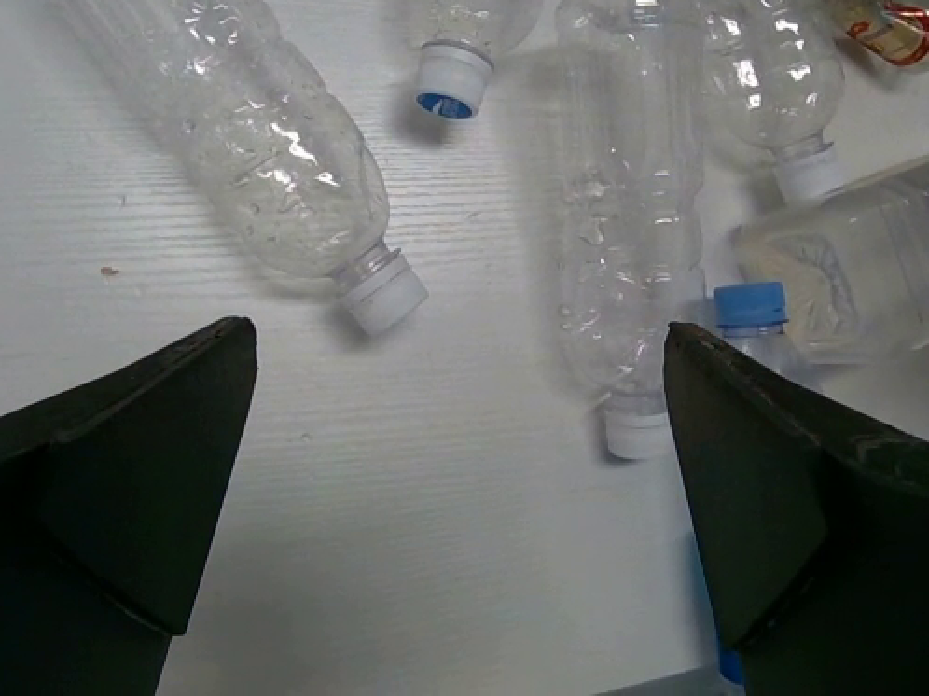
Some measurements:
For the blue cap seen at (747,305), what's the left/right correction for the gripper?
right: 128 mm
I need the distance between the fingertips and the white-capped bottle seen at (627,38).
203 mm
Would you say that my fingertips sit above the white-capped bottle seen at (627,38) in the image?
no
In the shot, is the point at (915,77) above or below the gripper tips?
above
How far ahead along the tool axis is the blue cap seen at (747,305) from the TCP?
117 mm
